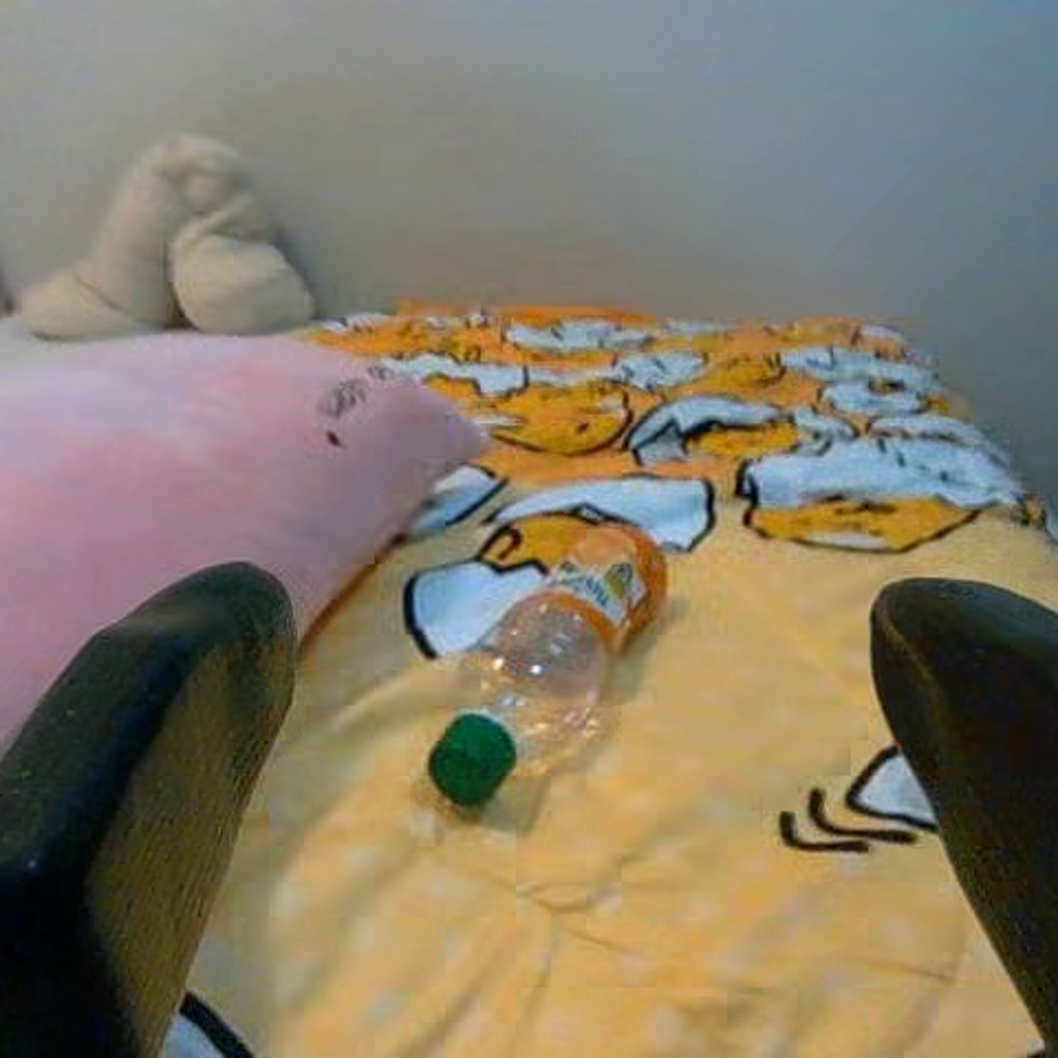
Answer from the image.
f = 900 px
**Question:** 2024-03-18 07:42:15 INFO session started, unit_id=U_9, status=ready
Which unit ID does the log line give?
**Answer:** U_9

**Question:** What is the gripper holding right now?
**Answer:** Nothing; its jaws are open.

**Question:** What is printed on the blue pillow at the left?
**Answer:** The pillow is pink, not blue.

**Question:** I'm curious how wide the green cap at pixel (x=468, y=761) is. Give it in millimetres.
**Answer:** Approximately 28 millimeters.

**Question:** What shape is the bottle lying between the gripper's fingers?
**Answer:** Roughly cylindrical, narrowing towards one end.

